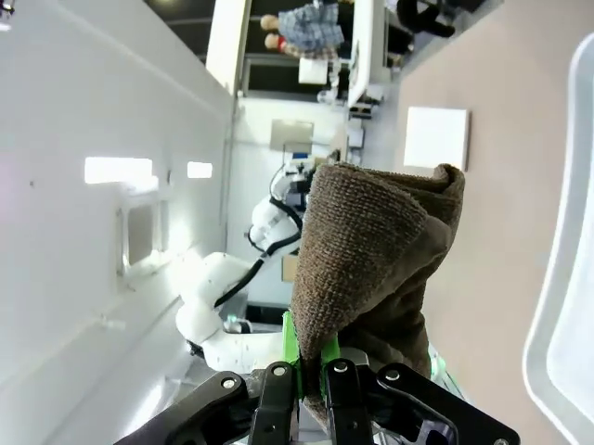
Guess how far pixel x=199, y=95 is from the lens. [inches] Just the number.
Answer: 171.3
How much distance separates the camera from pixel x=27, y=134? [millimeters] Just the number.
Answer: 1466
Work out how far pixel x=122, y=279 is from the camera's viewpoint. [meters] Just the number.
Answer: 2.754
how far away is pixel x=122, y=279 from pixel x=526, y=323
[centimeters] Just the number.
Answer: 306.2
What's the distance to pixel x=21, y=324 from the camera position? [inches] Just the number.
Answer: 57.6
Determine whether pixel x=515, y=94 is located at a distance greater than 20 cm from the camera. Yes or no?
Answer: Yes.
